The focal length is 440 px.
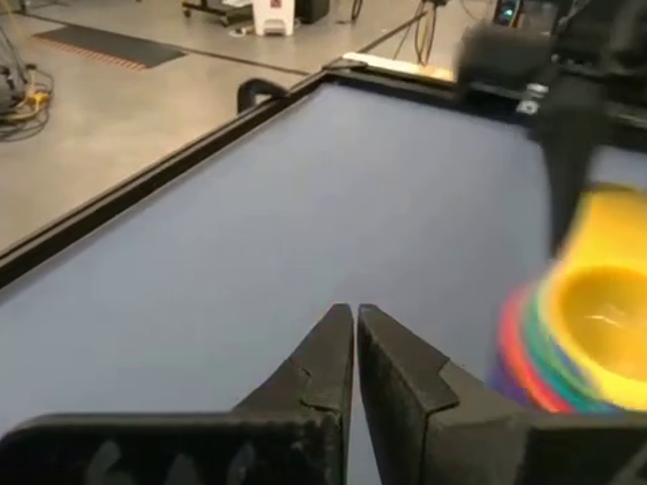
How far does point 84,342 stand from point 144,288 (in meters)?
0.064

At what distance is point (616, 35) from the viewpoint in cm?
20.1

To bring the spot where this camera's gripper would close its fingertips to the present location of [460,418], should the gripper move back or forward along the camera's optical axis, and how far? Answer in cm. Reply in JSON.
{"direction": "back", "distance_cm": 5.4}

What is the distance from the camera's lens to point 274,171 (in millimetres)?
517

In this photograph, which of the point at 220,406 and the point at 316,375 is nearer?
the point at 316,375

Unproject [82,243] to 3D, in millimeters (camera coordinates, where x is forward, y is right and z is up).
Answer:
(407, -228, -1)

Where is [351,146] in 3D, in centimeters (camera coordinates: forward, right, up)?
(57.5, 3.6, 12.6)

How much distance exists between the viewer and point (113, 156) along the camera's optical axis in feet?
8.011

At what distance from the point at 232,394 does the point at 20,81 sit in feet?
12.753

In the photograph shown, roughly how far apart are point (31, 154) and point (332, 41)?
2948 mm

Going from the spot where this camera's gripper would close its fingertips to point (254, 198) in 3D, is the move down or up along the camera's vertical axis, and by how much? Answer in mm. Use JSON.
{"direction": "up", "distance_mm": 68}

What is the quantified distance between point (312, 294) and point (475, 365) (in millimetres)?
136

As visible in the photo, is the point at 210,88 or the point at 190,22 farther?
the point at 190,22

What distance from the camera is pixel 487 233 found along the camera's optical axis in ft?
1.429

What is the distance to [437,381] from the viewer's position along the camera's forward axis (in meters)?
0.066

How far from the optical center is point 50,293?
0.356 m

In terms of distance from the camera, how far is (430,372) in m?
0.069

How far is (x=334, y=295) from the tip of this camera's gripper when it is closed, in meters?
0.256

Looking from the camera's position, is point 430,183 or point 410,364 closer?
point 410,364

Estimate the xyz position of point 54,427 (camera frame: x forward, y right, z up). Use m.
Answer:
(0.034, -0.022, -0.015)

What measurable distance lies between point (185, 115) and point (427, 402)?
3.118 meters

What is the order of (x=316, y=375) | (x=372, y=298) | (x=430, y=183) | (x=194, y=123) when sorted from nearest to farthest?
1. (x=316, y=375)
2. (x=372, y=298)
3. (x=430, y=183)
4. (x=194, y=123)

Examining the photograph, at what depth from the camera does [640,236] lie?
0.187m

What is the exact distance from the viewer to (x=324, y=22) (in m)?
4.884

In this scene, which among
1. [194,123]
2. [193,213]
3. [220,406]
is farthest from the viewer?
[194,123]

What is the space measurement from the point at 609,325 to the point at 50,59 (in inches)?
181.99

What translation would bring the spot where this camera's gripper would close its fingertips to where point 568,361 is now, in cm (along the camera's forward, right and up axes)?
(4.9, 8.1, -2.3)
